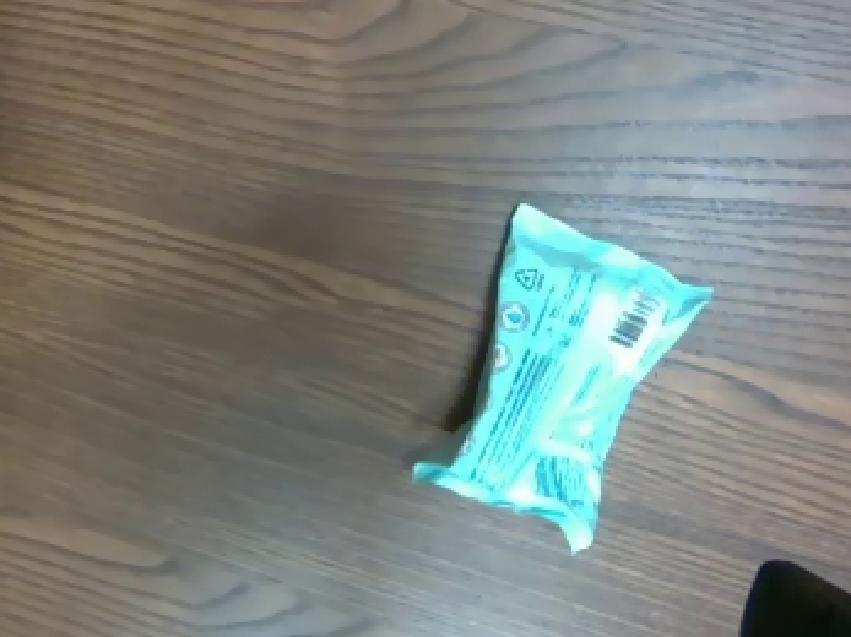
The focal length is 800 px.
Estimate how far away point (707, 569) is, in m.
0.353
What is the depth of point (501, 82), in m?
0.345
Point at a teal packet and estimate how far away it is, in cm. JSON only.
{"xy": [594, 312], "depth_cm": 32.6}
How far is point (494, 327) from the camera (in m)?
0.350
